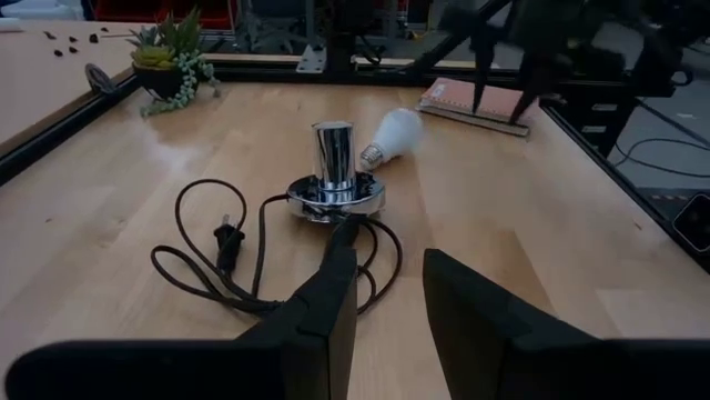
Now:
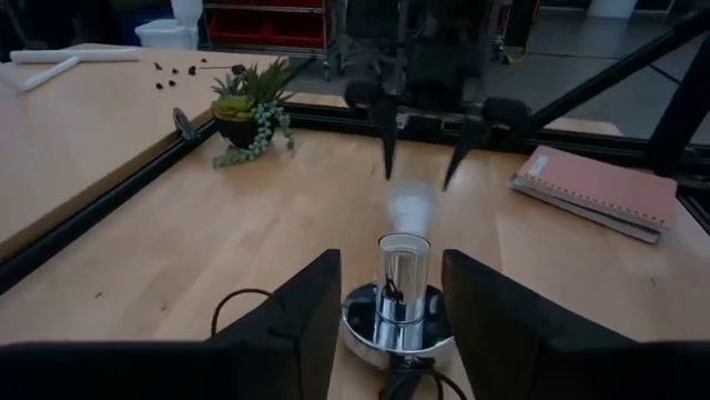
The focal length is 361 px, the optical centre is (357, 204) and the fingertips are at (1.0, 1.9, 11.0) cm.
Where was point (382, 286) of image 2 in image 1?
[320, 171]
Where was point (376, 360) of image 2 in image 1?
[321, 217]
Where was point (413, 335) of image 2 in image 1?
[348, 195]
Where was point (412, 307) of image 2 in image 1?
[344, 175]
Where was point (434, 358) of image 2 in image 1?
[366, 213]
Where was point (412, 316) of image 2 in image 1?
[346, 184]
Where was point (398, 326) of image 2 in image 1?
[336, 192]
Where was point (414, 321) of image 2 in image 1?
[348, 188]
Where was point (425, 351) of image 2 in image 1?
[359, 202]
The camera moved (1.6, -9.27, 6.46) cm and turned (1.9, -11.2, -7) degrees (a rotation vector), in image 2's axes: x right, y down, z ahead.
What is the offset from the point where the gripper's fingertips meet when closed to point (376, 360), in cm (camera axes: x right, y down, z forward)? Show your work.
Match in image 1: (321, 217)
Lens distortion: small
Without the rotation = (321, 217) rotated by (-1.9, 11.2, 7) degrees = (390, 229)
Shift in y = 229 - 360 = -131 px
Pixels from centre = 229 - 204 = 25 px
Depth = (focal length * move down - pixels from centre * move ahead) / shift = (361 * (-9.27) - 25 * 6.46) / (-131) = (-3346.47 - 161.5) / (-131) = -3507.97 / (-131) = 26.8 cm
Right of the camera = (x - centre x) * depth / focal length = (376 - 357) * 26.8 / 361 = 1.4 cm
Down from the camera = (y - centre y) * depth / focal length = (360 - 204) * 26.8 / 361 = 11.6 cm
From the fingertips = (right, down, depth) - fingertips = (1.4, 11.6, 26.8) - (1.0, 1.9, 11.0) = (0.4, 9.7, 15.8) cm
Between the fingers? no
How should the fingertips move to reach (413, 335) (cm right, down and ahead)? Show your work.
Match in image 1: (348, 195)
Lens distortion: small
Without the rotation = (348, 195) rotated by (-1.9, 11.2, 7) degrees = (419, 210)
Shift in y = 210 - 335 = -125 px
Pixels from centre = 210 - 204 = 6 px
Depth = (focal length * move down - pixels from centre * move ahead) / shift = (361 * (-9.27) - 6 * 6.46) / (-125) = (-3346.47 - 38.76) / (-125) = -3385.23 / (-125) = 27.1 cm
Right of the camera = (x - centre x) * depth / focal length = (413 - 357) * 27.1 / 361 = 4.2 cm
Down from the camera = (y - centre y) * depth / focal length = (335 - 204) * 27.1 / 361 = 9.8 cm
From the fingertips = (right, down, depth) - fingertips = (4.2, 9.8, 27.1) - (1.0, 1.9, 11.0) = (3.2, 7.9, 16.1) cm
Between the fingers? no
